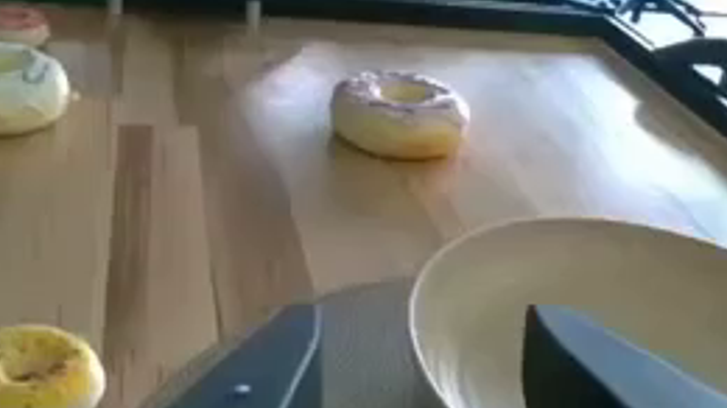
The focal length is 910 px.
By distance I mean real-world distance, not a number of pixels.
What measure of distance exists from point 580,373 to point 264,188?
1.289 ft

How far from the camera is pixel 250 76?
0.616 meters

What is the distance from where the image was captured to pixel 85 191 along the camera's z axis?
1.464ft

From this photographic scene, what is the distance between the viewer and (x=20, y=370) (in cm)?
30.2

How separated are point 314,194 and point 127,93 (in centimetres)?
16.1

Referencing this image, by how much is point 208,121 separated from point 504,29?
0.353 m

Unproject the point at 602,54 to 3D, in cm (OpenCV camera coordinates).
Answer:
(20.2, -12.7, 77.5)

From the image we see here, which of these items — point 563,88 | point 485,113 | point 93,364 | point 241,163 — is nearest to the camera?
point 93,364

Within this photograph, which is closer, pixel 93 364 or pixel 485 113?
pixel 93 364

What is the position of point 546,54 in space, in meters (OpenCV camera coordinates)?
(0.151, -0.124, 0.753)

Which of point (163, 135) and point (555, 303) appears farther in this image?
point (163, 135)

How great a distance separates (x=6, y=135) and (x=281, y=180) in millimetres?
151

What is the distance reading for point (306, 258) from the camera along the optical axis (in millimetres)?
419

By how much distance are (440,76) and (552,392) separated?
1.918ft

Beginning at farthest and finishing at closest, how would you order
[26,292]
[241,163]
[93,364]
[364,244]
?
[241,163], [364,244], [26,292], [93,364]

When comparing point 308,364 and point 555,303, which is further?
point 555,303

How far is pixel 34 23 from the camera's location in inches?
24.02

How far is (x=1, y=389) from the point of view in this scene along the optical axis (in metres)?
0.291

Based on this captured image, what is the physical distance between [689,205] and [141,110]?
32.6 centimetres

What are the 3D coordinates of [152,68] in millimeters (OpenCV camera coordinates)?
(-141, -90, 602)

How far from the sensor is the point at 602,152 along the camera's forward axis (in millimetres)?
583

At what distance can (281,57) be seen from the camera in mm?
659

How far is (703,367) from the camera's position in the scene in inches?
14.70
